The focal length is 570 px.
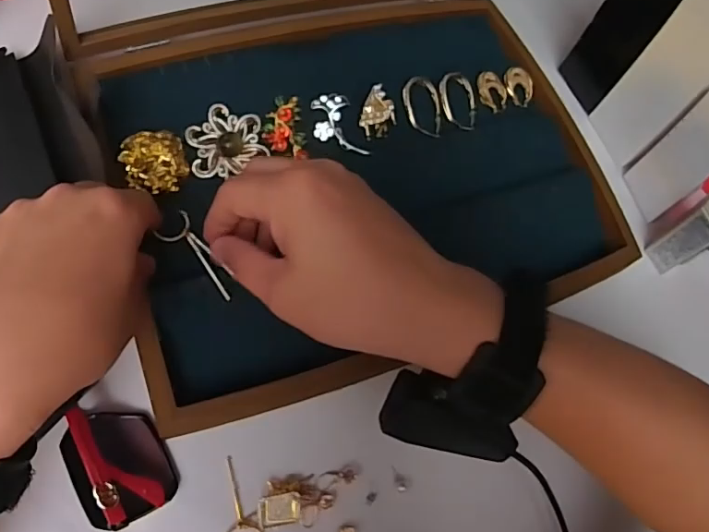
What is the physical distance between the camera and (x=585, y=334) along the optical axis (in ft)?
0.800

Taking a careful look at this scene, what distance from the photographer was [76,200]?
20.5cm

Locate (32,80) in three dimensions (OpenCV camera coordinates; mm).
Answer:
(-209, -128, 323)

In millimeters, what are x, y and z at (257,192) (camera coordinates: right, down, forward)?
(-44, -34, 256)

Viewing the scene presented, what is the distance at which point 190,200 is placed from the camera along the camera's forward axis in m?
0.322

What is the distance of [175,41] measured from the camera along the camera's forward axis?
357 mm

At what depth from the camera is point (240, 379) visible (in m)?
0.294

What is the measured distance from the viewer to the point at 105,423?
280mm

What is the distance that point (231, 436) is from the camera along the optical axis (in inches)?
11.86

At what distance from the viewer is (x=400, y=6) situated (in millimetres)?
419

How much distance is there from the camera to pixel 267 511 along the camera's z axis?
289 millimetres

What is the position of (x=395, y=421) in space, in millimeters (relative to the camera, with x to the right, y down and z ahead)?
(23, 75, 274)
